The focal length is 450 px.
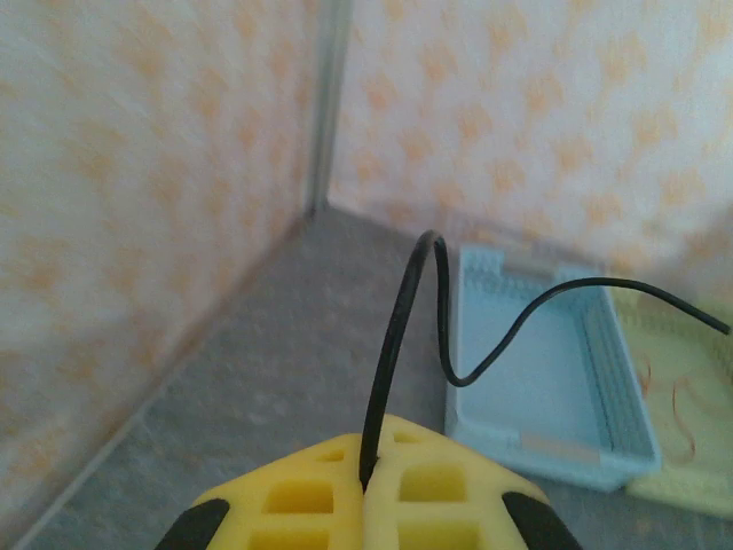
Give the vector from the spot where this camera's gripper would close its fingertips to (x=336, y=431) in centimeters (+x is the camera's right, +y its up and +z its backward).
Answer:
(-2.9, -14.0, -41.4)

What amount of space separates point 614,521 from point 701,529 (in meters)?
0.100

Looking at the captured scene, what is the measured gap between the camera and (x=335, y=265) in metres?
0.703

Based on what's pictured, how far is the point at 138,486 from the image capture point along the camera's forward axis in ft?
1.429

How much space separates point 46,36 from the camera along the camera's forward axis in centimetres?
27.7

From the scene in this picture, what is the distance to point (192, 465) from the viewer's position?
45.7cm

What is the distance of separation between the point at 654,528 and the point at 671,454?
0.106 meters

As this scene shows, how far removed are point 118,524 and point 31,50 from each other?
0.392 m

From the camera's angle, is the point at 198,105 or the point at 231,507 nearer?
the point at 231,507

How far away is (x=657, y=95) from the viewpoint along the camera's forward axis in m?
0.533

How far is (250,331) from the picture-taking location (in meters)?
0.588

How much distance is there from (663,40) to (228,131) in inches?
19.55

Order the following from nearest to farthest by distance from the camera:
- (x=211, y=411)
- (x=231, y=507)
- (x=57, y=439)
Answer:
(x=231, y=507)
(x=57, y=439)
(x=211, y=411)

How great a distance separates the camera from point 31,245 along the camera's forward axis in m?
0.322

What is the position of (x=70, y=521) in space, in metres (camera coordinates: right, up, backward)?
(-0.264, -0.224, -0.406)

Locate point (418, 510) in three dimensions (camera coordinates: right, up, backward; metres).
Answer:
(0.008, -0.031, -0.060)

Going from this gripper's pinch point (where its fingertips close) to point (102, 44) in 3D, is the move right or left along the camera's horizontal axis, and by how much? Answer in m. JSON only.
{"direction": "left", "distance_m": 0.183}

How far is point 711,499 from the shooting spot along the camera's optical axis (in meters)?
0.478

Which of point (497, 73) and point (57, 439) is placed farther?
point (497, 73)

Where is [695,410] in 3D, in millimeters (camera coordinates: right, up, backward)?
(448, -180, -597)

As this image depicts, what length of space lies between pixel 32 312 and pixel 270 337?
0.283 metres

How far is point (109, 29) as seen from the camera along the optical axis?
1.031 feet

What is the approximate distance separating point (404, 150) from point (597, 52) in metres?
0.283

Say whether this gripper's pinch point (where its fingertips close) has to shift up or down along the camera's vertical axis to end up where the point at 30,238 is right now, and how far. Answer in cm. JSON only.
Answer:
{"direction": "up", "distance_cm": 6.1}

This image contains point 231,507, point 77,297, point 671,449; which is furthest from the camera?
point 671,449

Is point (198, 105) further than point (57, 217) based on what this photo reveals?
Yes

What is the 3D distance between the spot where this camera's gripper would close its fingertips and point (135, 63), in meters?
0.367
